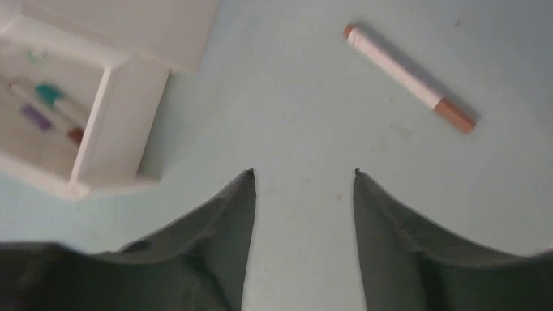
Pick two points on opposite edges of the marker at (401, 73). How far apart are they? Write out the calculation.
Actual span: about 12.2 cm
Opposite edges: (344, 28), (471, 129)
Apparent span = sqrt((471 - 344)^2 + (129 - 28)^2) = 162 px
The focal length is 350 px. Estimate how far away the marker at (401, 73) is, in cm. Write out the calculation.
Distance from the camera = focal length * actual span / apparent span = 350 * 12.2 / 162 = 26.4 cm
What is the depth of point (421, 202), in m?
0.264
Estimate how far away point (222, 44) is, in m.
0.311
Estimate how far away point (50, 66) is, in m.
0.347
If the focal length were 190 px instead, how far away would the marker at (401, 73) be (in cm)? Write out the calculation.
Distance from the camera = focal length * actual span / apparent span = 190 * 12.2 / 162 = 14.3 cm
